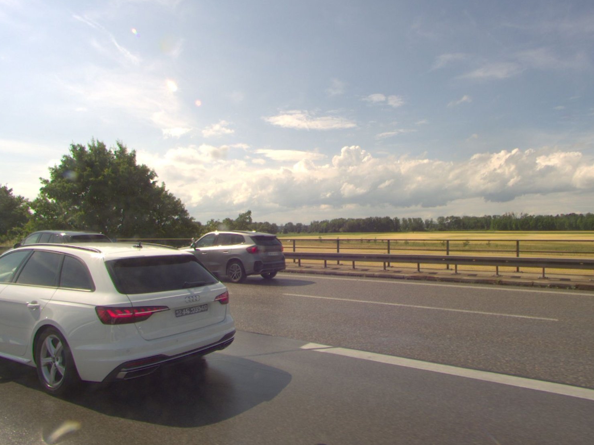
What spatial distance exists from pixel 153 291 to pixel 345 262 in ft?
44.6

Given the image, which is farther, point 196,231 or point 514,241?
point 196,231

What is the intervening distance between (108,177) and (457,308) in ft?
98.2

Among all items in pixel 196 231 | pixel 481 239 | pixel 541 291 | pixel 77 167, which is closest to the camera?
pixel 541 291

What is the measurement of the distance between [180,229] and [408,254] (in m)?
27.1

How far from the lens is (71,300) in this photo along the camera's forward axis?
3856 mm

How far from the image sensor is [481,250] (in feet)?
45.4

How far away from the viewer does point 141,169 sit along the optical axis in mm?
32962

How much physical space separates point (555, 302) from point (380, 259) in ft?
22.3

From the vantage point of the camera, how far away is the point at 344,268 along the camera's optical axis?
630 inches

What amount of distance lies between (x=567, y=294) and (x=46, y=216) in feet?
144

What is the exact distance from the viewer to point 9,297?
4.36 metres

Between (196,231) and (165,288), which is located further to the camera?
(196,231)

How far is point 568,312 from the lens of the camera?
7.38 metres

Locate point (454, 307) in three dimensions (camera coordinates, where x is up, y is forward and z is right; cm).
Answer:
(-171, 808, 330)

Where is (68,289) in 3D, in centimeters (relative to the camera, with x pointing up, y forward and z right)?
(-64, 398, -224)

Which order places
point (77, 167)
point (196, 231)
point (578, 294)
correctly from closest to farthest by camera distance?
point (578, 294), point (77, 167), point (196, 231)

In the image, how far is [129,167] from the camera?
32.5 meters

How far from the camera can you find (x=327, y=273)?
50.6 feet

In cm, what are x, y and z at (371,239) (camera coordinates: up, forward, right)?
(-70, 1630, 312)

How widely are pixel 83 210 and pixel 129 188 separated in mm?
7784

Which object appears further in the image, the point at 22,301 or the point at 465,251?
the point at 465,251

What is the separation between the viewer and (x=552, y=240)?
1257cm
